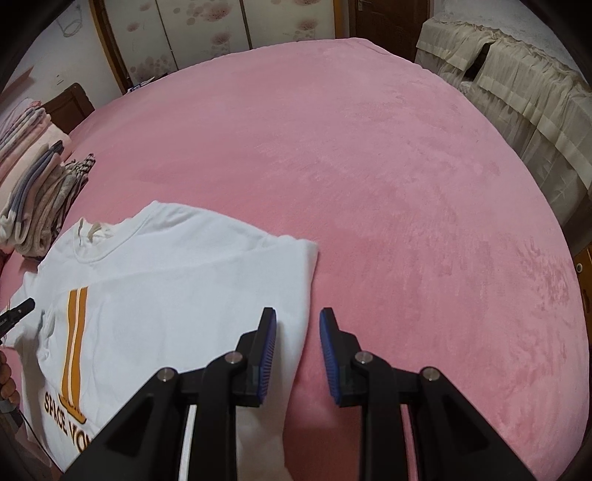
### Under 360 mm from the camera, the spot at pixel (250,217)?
Yes

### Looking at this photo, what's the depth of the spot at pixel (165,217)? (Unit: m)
0.207 m

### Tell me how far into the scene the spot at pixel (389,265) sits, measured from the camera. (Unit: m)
0.156 m

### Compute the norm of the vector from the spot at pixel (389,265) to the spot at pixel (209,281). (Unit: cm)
13.5 cm

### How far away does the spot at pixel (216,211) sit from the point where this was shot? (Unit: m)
0.202 m

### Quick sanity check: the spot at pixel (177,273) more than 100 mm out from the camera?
Yes

